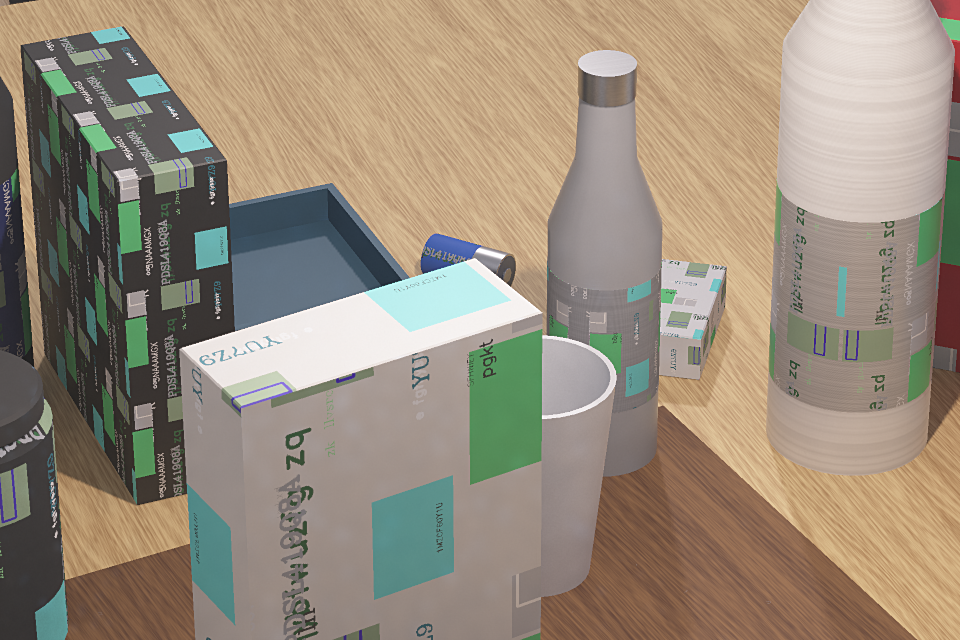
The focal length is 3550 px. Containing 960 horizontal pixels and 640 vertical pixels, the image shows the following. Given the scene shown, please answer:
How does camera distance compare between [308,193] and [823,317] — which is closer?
[823,317]

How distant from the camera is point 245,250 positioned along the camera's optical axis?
2.10 meters

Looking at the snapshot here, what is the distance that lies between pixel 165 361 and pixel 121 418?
0.05 metres

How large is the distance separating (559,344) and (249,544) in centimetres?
27.8

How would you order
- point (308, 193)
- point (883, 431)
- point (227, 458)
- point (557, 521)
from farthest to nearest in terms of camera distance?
point (308, 193) → point (883, 431) → point (557, 521) → point (227, 458)

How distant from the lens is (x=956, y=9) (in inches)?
75.54

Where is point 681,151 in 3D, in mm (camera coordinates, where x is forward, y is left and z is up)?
(2215, -126, 105)

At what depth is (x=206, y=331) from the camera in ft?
6.03

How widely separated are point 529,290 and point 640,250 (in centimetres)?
24.6

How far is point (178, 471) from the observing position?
1874mm

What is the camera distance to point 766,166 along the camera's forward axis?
86.50 inches

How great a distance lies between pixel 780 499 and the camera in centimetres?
187.7

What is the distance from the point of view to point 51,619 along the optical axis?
5.698 feet

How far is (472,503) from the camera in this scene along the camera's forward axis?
1.63 meters

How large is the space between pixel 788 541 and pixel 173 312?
33.9 centimetres

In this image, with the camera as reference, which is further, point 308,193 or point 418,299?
point 308,193

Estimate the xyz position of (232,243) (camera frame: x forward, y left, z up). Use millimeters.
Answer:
(2110, 147, 46)
